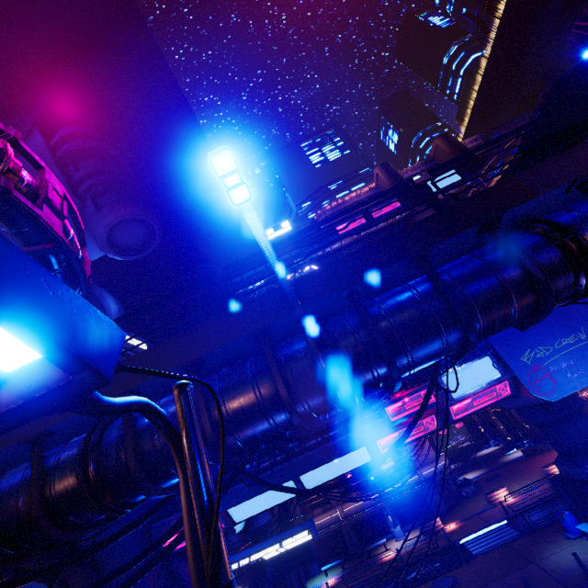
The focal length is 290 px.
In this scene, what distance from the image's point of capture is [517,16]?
235 feet

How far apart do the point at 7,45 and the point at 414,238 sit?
6027cm

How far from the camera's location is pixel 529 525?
20922 mm

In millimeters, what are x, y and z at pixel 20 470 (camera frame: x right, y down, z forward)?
(-5611, 3631, 6035)

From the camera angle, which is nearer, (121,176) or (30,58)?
(121,176)

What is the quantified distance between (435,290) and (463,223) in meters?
1.46

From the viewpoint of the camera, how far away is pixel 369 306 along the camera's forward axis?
235 inches

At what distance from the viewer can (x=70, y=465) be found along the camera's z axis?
5.68 m

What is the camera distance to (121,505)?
18.6ft

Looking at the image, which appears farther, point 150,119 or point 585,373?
point 150,119

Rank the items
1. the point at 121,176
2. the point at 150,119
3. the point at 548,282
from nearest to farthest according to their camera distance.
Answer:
1. the point at 548,282
2. the point at 121,176
3. the point at 150,119

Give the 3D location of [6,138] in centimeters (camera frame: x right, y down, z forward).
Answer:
(-671, -364, 687)

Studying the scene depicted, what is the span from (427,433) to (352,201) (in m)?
60.6

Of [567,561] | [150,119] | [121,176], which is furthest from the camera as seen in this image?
[150,119]

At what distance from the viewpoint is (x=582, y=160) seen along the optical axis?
5.80 metres

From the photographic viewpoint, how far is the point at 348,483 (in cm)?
621

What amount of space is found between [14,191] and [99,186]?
1022 inches

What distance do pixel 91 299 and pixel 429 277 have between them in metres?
39.5

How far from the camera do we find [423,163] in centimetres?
7056

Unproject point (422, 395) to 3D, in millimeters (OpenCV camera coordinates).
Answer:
(8004, 6340, 18359)

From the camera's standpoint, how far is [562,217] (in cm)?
586

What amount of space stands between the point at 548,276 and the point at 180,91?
66.1 meters

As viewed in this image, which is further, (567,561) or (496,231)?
(567,561)
